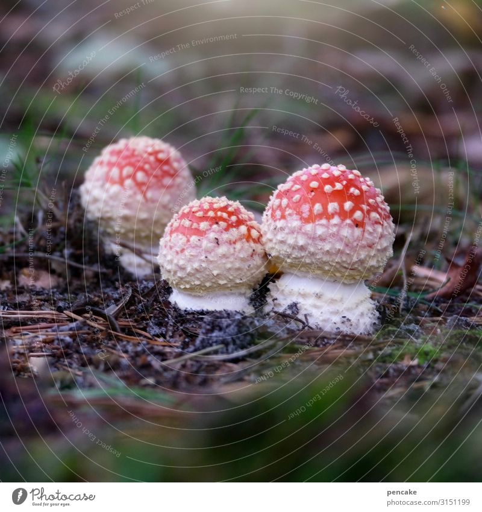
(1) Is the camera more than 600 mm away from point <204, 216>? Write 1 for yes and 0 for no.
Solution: 0
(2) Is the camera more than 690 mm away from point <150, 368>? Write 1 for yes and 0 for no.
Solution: 0
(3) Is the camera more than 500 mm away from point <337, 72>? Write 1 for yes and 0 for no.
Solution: 0
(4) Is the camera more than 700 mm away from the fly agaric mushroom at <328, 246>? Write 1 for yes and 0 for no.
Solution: 0
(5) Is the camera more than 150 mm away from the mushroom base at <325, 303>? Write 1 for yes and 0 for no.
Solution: 1
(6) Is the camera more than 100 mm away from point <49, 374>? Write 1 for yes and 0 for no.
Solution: 1
